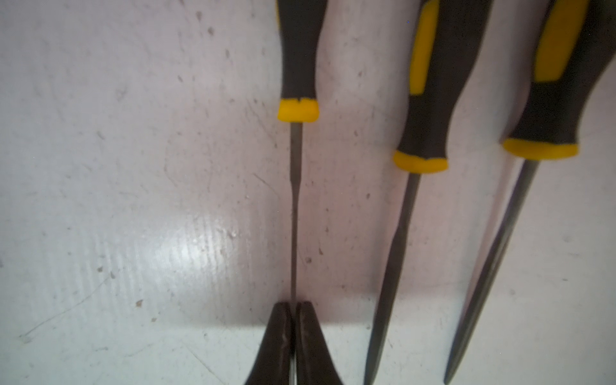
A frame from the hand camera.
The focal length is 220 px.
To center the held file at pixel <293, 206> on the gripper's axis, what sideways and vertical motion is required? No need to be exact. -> left by 2 millimetres / up by 45 millimetres
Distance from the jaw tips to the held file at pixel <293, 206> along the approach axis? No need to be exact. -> 12 millimetres
